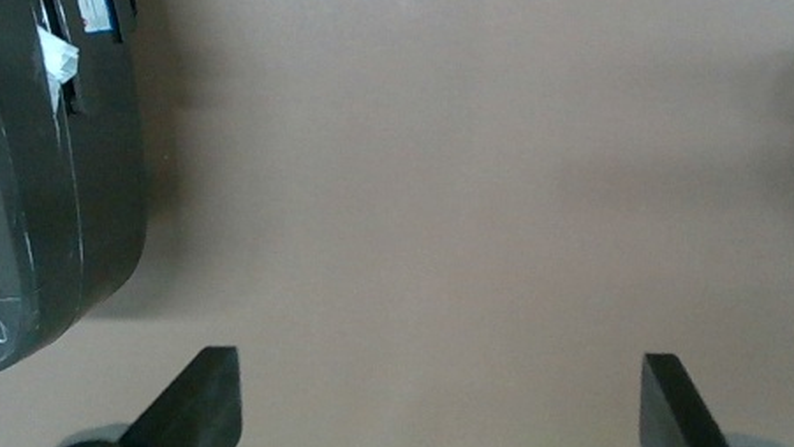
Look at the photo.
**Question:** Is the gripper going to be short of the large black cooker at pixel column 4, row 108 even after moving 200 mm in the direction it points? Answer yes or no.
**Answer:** Yes.

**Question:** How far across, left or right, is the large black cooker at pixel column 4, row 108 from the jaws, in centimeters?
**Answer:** The horizontal offset in the image from the tool tip to the large black cooker at pixel column 4, row 108 is 31 cm to the left.

